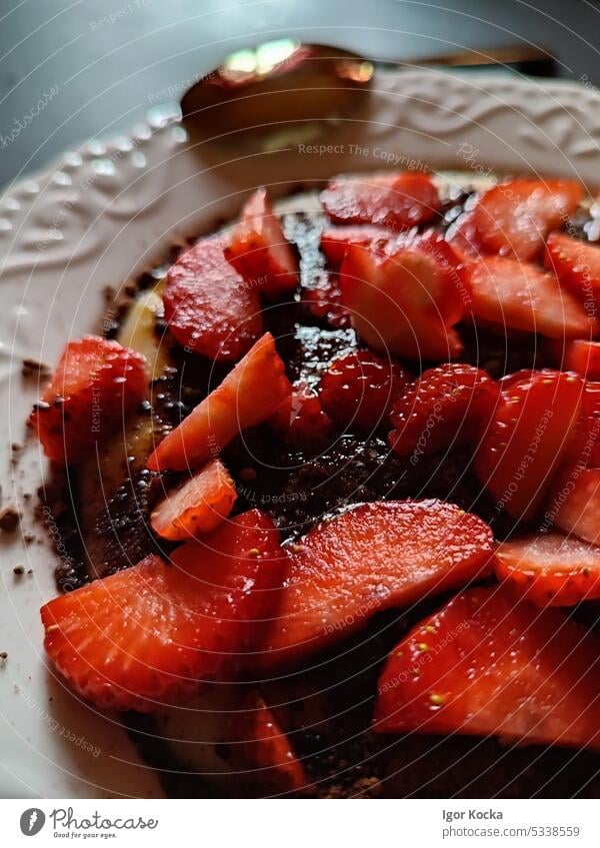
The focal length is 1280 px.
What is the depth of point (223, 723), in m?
0.176
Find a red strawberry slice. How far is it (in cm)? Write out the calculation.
Position in the image: (167, 619)
Opposite edges: (63, 675), (281, 555)
Apparent size = √((281 - 63)² + (675 - 555)²) = 249 px
Real size ≈ 3.4 cm
Distance = focal length · real size / apparent size = 1280 · 3.4 / 249 = 17.5 cm
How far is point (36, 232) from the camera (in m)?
0.226
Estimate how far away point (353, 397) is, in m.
0.190
